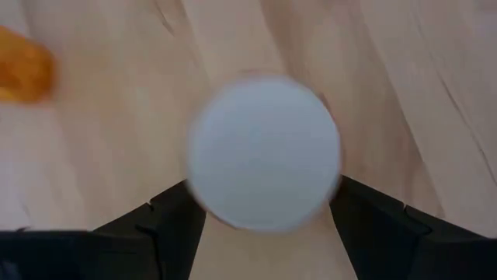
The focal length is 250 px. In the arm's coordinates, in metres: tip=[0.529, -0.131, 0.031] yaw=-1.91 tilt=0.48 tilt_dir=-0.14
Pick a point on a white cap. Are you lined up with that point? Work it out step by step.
White cap: pixel (265, 142)
Going straight down, the gripper lands at: (273, 186)
Offset right in the image ≈ -0.002 m
Offset up in the image ≈ 0.015 m
Image right, in the arm's axes = (cos(yaw), sin(yaw)) = (cos(-1.91), sin(-1.91)) = (-0.333, -0.943)
Image up, in the arm's axes = (-sin(yaw), cos(yaw)) = (0.943, -0.333)
Move = offset right · image right + offset up · image up = -0.002 · (-0.333, -0.943) + 0.015 · (0.943, -0.333) = (0.015, -0.003) m
Goal = tip + move = (0.529, -0.131) + (0.015, -0.003) = (0.544, -0.134) m
Distance to move = √(0.015² + (-0.003)²) = 0.015 m
Lined up (within 0.02 m)? 0.015 < 0.02, so yes
